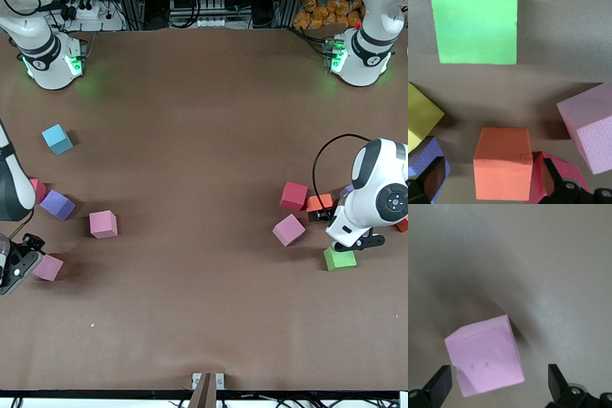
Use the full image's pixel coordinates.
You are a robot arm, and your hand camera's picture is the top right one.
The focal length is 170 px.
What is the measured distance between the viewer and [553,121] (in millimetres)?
216

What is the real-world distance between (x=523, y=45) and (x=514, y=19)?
6.4cm

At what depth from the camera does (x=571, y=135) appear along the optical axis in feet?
0.651

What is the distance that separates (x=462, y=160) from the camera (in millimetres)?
239

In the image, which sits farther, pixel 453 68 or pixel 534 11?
pixel 453 68

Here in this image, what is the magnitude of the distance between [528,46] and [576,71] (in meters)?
0.062

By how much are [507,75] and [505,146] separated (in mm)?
80

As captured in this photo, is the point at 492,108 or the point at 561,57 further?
the point at 492,108

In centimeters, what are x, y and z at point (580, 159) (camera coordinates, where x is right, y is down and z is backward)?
(10.2, 8.3, -24.0)

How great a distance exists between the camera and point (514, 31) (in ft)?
0.392

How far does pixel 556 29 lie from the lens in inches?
6.84

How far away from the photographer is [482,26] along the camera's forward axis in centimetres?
11.7

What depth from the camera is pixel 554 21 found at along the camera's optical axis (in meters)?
0.171

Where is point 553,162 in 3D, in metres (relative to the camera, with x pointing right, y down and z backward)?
(0.060, 0.082, -0.224)

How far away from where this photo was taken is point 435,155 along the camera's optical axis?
0.212 metres

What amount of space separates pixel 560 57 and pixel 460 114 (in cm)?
14.0

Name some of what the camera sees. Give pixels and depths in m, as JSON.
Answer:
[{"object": "green cube", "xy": [477, 29], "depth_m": 0.118}, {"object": "orange block", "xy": [503, 163], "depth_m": 0.161}]

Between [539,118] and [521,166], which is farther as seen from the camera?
[539,118]
